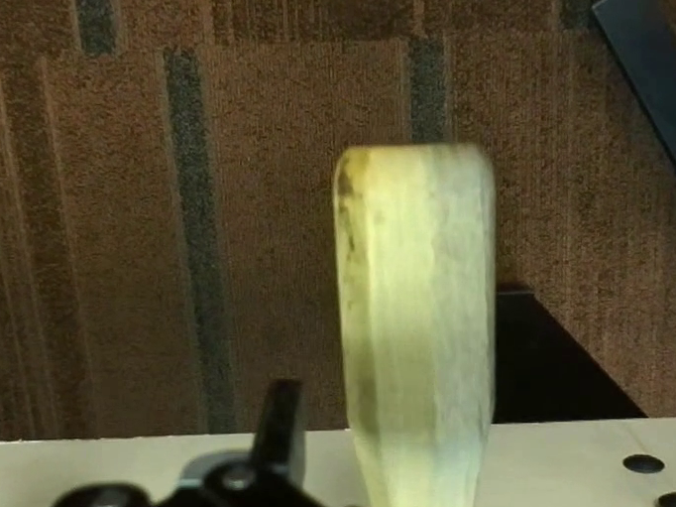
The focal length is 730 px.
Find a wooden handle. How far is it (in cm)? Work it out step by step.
Pixel: (420, 344)
Endpoints: (342, 358), (495, 358)
Apparent size = 495 - 342 = 153 px
Physical size ≈ 3.5 cm
Distance from the camera = focal length · physical size / apparent size = 730 · 3.5 / 153 = 16.7 cm
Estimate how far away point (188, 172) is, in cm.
99.1
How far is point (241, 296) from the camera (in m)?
1.033
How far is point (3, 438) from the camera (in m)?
1.100
